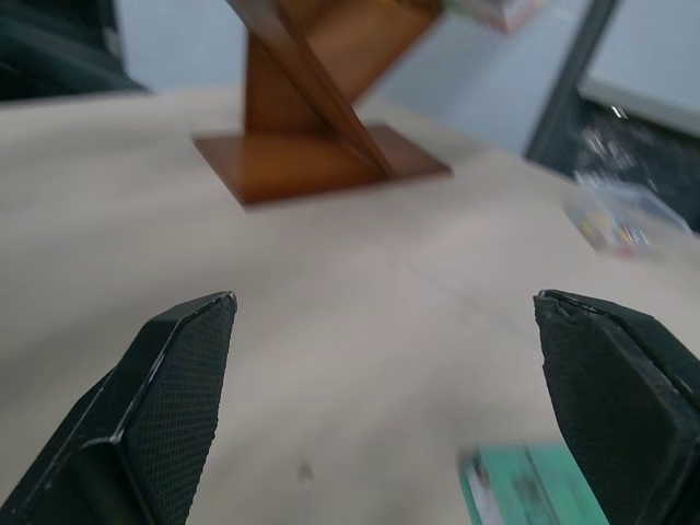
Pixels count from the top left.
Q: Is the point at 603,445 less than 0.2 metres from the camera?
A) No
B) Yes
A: B)
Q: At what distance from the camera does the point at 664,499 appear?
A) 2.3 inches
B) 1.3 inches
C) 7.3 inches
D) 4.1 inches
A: A)
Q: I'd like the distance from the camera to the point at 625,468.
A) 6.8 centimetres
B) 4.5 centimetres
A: A)
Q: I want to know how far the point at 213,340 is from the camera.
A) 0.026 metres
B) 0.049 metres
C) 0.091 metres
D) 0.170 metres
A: C)
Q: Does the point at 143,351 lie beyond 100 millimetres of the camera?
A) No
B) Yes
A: A)
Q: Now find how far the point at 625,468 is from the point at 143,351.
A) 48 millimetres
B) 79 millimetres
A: B)
